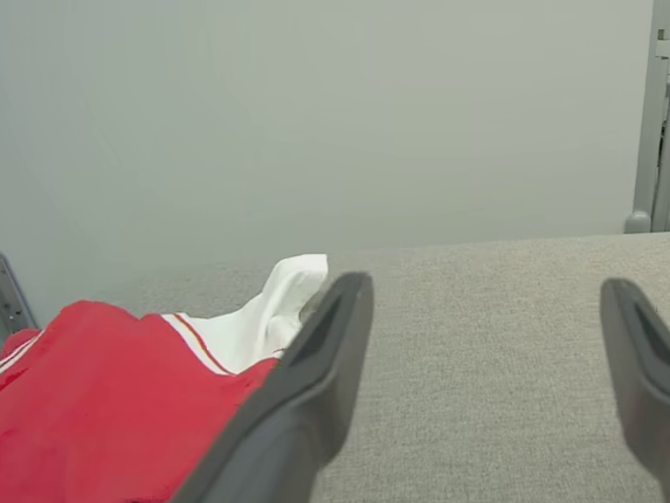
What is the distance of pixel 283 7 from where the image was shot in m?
0.753

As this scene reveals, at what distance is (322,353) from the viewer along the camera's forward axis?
8.4cm

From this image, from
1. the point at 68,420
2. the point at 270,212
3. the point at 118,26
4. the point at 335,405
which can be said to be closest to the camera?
the point at 335,405

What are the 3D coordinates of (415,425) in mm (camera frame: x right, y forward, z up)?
(42, 296, -91)

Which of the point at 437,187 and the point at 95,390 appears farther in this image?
the point at 437,187

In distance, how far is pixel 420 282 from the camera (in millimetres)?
434

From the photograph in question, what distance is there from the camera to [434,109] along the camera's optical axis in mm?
777

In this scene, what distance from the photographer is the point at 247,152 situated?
84.5 cm

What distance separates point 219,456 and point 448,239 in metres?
0.810

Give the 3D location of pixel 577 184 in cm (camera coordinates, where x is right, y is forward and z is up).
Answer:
(35.2, 79.0, 10.1)

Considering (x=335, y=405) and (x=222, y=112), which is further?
(x=222, y=112)

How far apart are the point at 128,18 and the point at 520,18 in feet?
1.621

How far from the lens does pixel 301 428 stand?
0.074 m

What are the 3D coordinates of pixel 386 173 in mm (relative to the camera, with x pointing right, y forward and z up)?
(75, 828, 112)

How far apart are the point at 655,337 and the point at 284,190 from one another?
79.9 cm

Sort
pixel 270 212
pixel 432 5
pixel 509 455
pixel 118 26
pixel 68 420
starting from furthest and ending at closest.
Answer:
pixel 270 212
pixel 118 26
pixel 432 5
pixel 68 420
pixel 509 455

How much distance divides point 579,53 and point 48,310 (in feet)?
2.925

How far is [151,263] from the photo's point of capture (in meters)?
0.944

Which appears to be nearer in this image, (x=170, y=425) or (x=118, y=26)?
(x=170, y=425)

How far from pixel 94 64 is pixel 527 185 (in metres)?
0.600

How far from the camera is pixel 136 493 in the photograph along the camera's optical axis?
23.9 centimetres

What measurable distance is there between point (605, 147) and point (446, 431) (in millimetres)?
622

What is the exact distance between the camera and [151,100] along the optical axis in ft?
2.731
